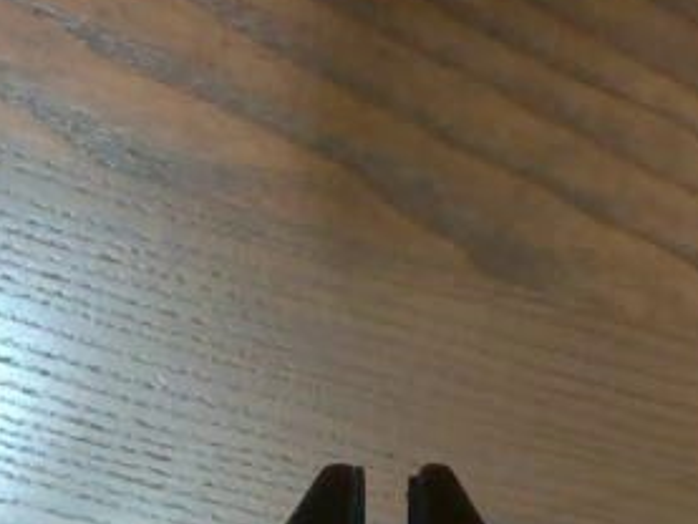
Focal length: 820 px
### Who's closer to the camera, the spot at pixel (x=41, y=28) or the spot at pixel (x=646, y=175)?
the spot at pixel (x=41, y=28)

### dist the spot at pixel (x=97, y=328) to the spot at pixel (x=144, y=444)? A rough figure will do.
around 28 millimetres

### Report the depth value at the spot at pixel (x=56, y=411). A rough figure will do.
around 178 millimetres

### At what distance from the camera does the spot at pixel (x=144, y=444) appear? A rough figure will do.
around 183 millimetres

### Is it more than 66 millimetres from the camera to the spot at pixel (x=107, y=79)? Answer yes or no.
yes

